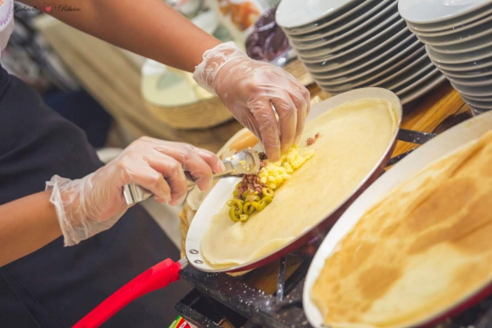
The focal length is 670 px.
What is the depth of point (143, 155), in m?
0.693
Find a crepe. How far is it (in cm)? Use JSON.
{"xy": [308, 183], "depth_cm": 72.7}
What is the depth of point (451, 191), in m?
0.567
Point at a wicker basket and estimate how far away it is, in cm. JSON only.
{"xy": [209, 108], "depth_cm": 115.8}
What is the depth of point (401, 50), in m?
0.805
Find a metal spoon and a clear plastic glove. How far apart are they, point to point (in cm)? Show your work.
Metal spoon: pixel (231, 170), depth ≈ 75.4 cm
Clear plastic glove: pixel (127, 168), depth ≈ 68.5 cm
Offset across the image ≈ 10.5 cm
Depth offset = 75.4 - 68.5 = 6.9 cm
Distance = √(offset across the image² + depth offset²) = √(10.5² + 6.9²) = 12.6 cm
